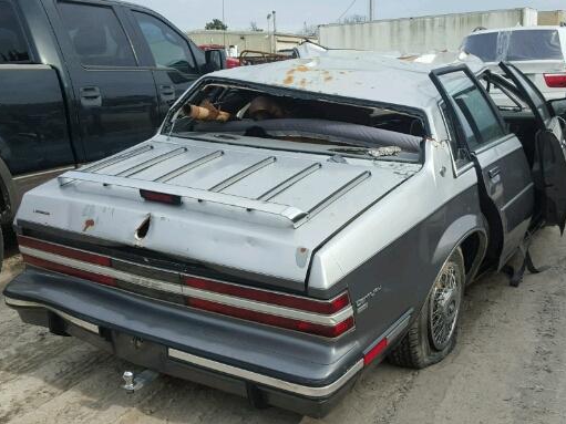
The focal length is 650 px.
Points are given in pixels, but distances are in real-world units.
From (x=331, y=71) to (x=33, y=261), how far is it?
1.97 m

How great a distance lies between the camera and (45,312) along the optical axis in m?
3.20

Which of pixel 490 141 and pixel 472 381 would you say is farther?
pixel 490 141

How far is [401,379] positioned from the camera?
3386 millimetres

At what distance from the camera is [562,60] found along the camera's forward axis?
8.59 m

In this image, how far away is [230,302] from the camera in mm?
2649

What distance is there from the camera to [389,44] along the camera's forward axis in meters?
33.2

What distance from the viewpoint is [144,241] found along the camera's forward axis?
2786mm

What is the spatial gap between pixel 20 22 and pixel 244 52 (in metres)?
4.96

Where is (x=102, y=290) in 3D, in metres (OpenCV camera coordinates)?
(-0.84, 0.37, 3.05)

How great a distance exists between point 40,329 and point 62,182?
4.09ft

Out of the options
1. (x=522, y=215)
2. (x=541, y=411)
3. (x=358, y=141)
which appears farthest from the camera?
(x=522, y=215)

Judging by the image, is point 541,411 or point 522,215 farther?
point 522,215

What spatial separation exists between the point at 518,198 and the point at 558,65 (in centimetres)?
502

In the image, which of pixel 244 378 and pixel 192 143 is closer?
pixel 244 378

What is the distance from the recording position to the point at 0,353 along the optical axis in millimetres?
3785

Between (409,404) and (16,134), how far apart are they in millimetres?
3205

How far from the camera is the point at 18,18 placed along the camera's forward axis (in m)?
4.95

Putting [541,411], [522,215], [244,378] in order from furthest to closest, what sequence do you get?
[522,215]
[541,411]
[244,378]

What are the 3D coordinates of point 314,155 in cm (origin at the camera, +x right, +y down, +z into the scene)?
(17, -30, 345)

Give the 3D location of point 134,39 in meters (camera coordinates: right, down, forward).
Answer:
(-1.28, -1.49, 5.72)

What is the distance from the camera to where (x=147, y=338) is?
278cm

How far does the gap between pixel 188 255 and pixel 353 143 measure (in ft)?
4.58
